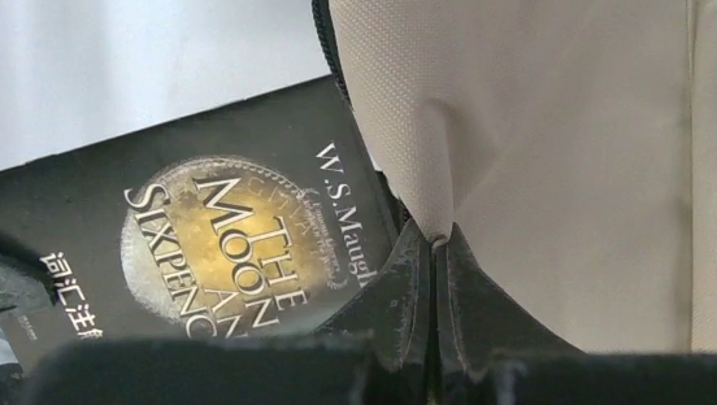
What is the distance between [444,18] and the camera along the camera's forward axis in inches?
5.79

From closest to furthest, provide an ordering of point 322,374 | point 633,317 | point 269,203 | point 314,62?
1. point 322,374
2. point 269,203
3. point 633,317
4. point 314,62

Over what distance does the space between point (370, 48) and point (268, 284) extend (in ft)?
0.364

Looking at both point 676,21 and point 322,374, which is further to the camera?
point 676,21

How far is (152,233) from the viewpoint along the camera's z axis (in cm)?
21.3

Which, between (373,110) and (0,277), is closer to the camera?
(373,110)

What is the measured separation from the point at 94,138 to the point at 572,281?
487 mm

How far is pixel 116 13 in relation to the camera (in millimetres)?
529

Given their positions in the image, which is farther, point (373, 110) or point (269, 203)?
point (269, 203)

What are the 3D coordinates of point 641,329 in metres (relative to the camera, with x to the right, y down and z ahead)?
(0.130, 0.059, 0.245)

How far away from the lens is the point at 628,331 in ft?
0.813

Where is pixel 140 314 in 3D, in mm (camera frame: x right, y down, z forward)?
(-79, 41, 223)

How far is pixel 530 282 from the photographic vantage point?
260 mm

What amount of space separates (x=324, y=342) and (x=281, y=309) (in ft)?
0.590

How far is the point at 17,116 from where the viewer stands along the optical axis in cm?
65.0

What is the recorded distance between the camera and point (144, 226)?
213mm

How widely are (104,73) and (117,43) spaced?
0.111 feet

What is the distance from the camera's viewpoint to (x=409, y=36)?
12.7 centimetres

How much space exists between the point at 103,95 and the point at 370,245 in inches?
17.56

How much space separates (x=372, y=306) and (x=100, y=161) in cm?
15.4

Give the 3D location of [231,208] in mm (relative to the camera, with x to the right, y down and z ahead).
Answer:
(-43, 2, 204)

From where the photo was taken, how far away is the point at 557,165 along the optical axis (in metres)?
0.248

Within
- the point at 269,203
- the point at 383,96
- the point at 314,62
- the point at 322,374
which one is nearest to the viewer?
the point at 322,374
